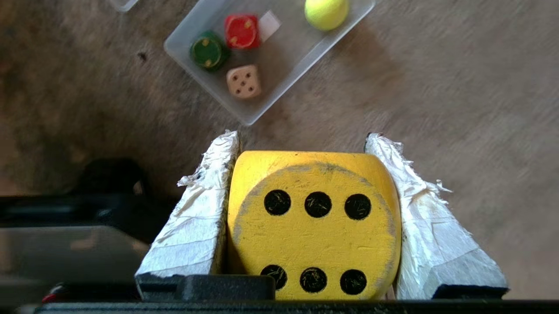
Operator: Does the beige die @ (243, 82) come in narrower than 2 cm? Write 1 for yes and 0 for no.
Robot: 0
Operator: Imagine sliding the green die @ (210, 52) to where the beige die @ (243, 82) is: how far left/right, up/down and forward/back does it go, by the camera's axes?
Robot: Right by 5.0 cm, down by 4.1 cm and forward by 2.3 cm
Operator: Answer down or up: on screen, which way is the beige die @ (243, 82) from the red die @ (241, 24)?
Robot: Down
